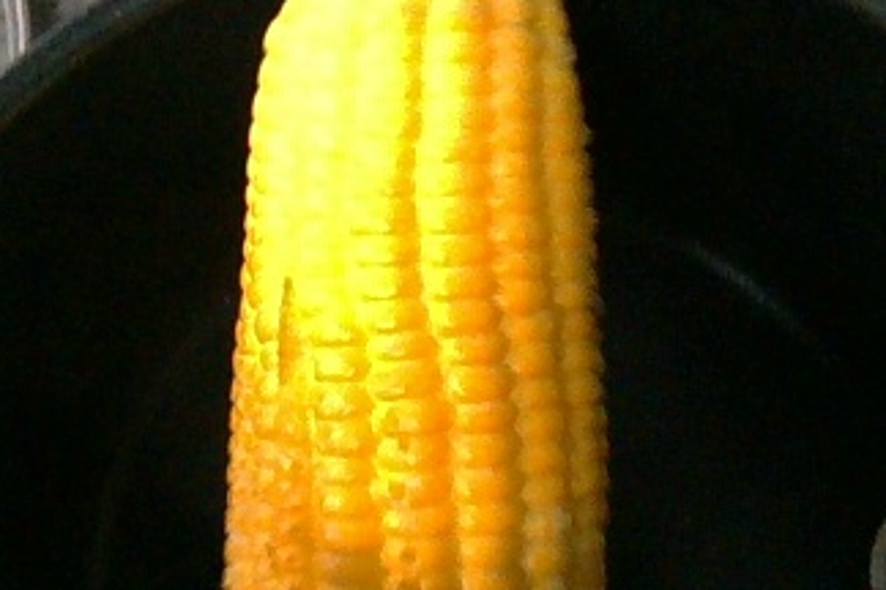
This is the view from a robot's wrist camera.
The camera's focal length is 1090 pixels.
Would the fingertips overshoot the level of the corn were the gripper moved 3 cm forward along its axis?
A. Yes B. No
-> A.
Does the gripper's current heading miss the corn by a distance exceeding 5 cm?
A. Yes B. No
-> B.
